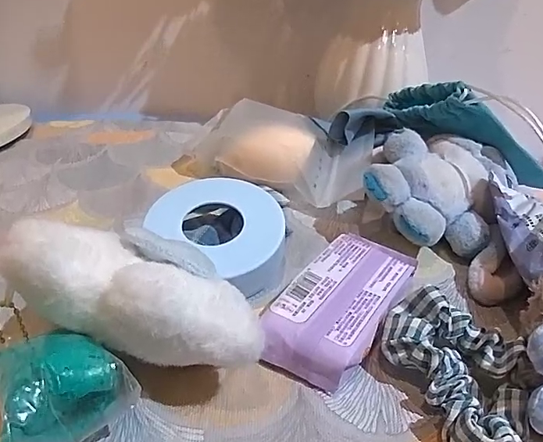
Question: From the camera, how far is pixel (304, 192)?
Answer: 289 millimeters

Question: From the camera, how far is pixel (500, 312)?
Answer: 230 millimeters

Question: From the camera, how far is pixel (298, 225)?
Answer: 278 millimeters

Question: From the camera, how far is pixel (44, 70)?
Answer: 430 millimeters

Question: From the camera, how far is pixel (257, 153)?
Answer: 294 millimeters

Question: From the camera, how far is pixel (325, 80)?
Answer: 369 millimeters

